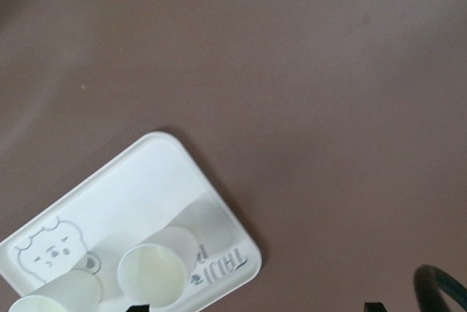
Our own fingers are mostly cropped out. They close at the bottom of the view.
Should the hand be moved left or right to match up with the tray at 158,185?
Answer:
left
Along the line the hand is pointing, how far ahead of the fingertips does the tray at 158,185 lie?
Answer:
28.6 cm
